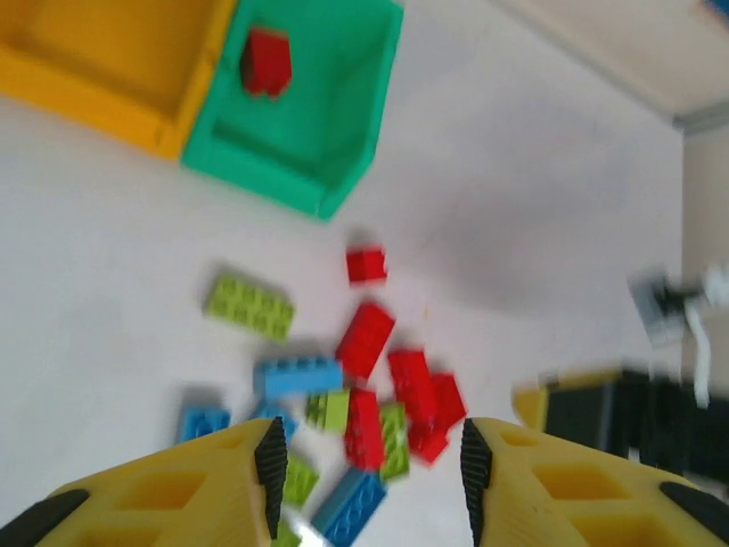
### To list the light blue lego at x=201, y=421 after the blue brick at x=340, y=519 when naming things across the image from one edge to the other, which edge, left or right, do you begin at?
right

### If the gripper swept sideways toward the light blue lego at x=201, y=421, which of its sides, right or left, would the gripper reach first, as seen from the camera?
right

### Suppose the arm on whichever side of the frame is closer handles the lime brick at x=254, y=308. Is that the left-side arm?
yes

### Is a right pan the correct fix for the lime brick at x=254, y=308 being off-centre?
no

